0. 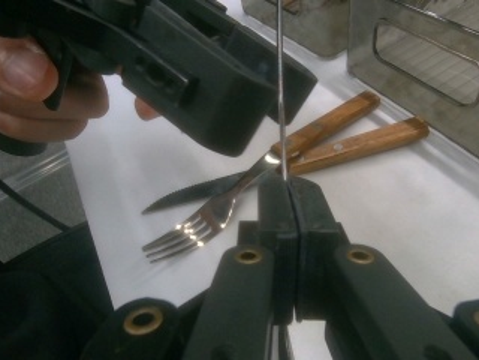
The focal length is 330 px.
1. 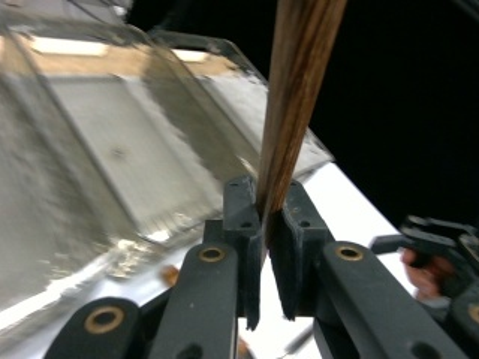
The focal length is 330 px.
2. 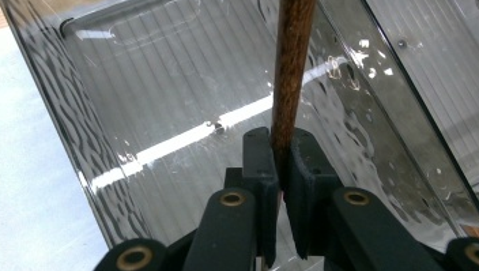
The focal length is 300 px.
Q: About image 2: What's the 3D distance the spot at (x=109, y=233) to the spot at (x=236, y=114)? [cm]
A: 12.5 cm
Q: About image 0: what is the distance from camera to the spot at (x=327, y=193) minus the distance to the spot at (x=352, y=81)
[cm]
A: -6.1 cm
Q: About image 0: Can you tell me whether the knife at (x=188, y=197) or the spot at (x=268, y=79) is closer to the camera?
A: The spot at (x=268, y=79)
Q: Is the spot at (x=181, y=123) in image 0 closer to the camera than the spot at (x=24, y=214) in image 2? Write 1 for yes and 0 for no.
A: 1
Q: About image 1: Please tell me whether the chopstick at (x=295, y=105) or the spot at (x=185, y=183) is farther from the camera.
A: The spot at (x=185, y=183)
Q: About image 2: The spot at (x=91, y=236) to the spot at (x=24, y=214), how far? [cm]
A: 4.6 cm
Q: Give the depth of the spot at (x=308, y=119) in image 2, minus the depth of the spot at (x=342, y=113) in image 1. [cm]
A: -93.3 cm
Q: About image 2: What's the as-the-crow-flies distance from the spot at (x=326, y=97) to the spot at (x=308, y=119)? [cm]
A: 2.8 cm
